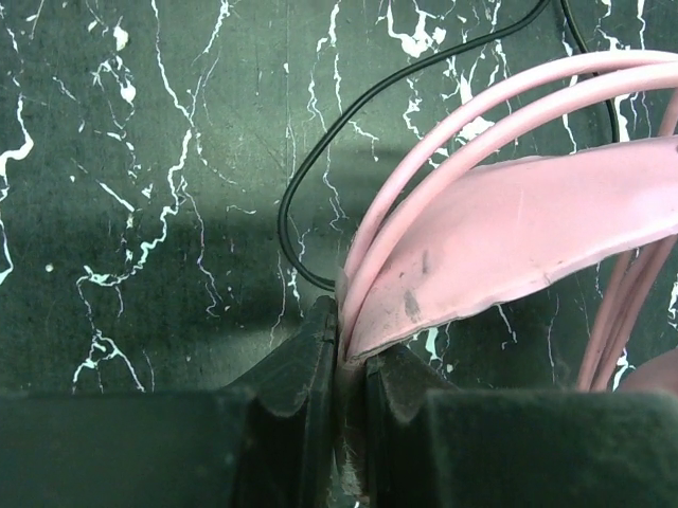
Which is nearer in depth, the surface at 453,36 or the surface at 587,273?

the surface at 453,36

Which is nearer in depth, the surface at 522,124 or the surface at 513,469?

the surface at 513,469

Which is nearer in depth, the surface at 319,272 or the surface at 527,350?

the surface at 319,272

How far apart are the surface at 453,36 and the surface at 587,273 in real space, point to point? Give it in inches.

6.1 inches

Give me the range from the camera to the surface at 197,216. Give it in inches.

8.3 inches

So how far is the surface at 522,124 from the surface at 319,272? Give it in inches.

5.5 inches

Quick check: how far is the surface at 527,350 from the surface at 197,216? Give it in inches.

7.7 inches

